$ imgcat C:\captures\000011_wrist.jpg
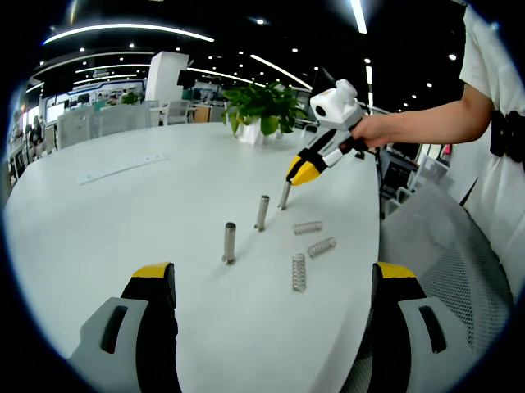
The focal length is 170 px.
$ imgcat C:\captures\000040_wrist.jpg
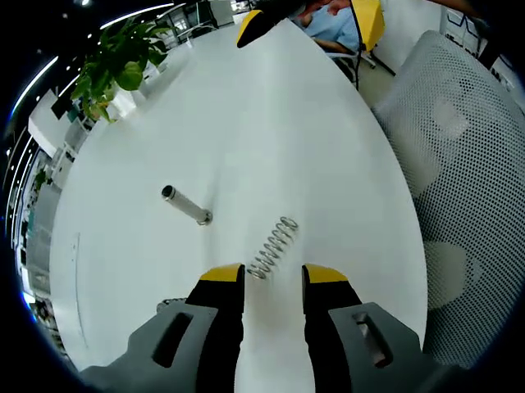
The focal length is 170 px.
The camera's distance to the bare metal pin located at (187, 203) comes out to 12 cm.
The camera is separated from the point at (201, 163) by 19 cm.
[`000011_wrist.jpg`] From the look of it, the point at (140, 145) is 52 cm from the camera.
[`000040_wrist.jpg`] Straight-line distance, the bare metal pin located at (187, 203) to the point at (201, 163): 8 cm.
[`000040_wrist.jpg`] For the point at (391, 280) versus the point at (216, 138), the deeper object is the point at (216, 138).
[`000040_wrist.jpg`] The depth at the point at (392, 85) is 15 cm.
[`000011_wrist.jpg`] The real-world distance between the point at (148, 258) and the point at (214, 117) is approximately 466 cm.
